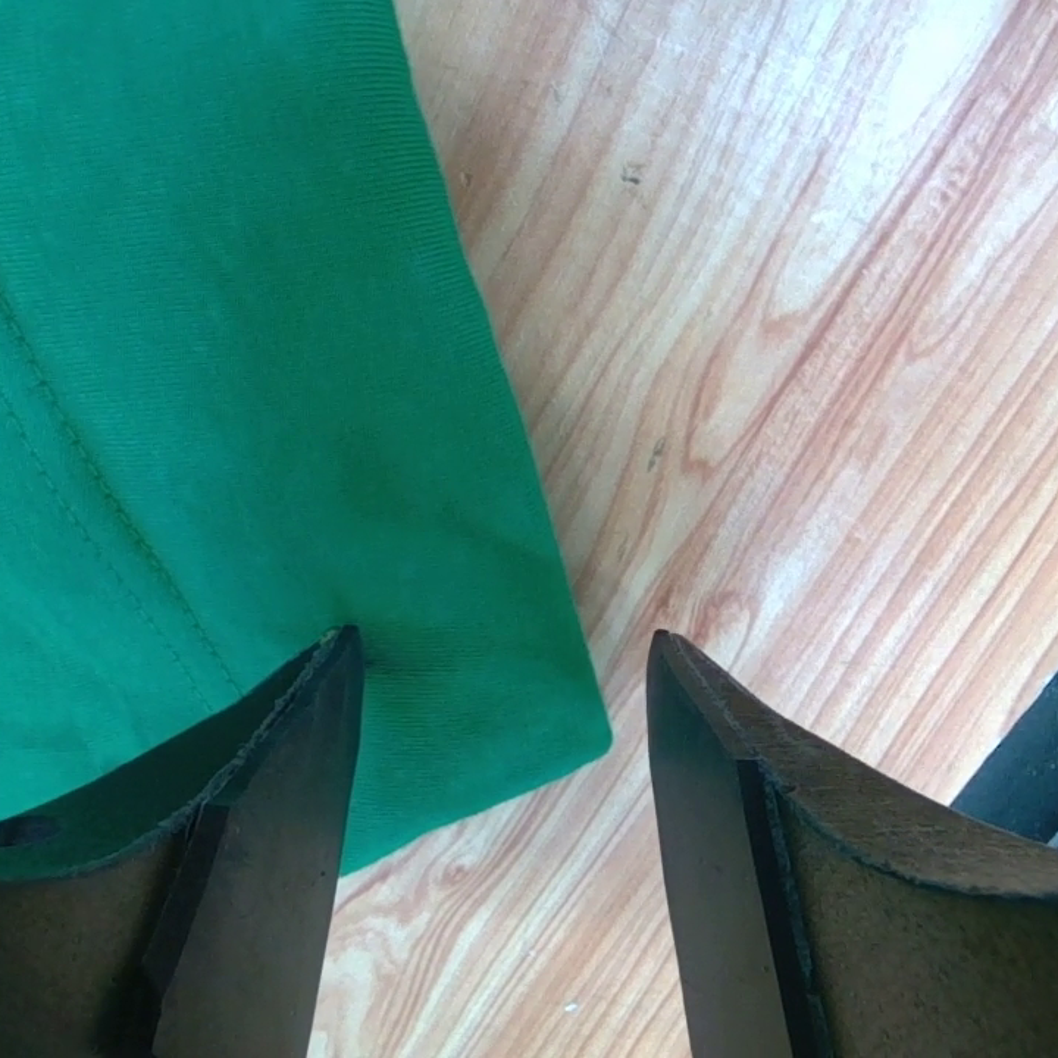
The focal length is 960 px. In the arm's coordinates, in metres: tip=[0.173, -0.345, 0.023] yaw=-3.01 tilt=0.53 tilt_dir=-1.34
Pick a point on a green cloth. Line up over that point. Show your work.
Green cloth: at (41, 423)
Where the gripper would land: (507, 633)
Gap right in the image: about -0.073 m
Gap up in the image: about 0.034 m
Image right, in the arm's axes = (cos(yaw), sin(yaw)) = (cos(-3.01), sin(-3.01)) = (-0.991, -0.131)
Image up, in the arm's axes = (-sin(yaw), cos(yaw)) = (0.131, -0.991)
Move = gap right * image right + gap up * image up = -0.073 * (-0.991, -0.131) + 0.034 * (0.131, -0.991) = (0.077, -0.024) m
Goal = tip + move = (0.173, -0.345) + (0.077, -0.024) = (0.250, -0.369) m
Length of the move = sqrt(0.077^2 + (-0.024)^2) = 0.081 m
Already lined up (within 0.02 m)? 0.081 >= 0.02, so no
